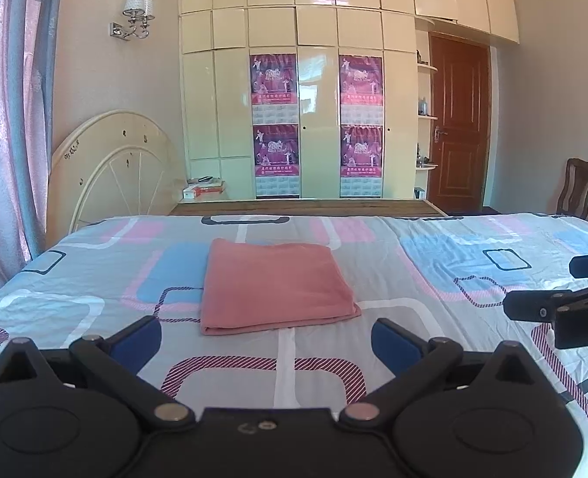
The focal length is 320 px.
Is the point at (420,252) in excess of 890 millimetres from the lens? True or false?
false

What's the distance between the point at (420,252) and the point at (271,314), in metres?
Estimated: 0.341 metres.

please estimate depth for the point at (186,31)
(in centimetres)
It's roughly 233.0 centimetres from the lens.

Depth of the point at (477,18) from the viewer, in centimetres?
The point at (477,18) sits about 234.4 centimetres away.

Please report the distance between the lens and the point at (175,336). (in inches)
Close to 14.8 inches.

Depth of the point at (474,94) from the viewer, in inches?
I'd say 121.5 inches.

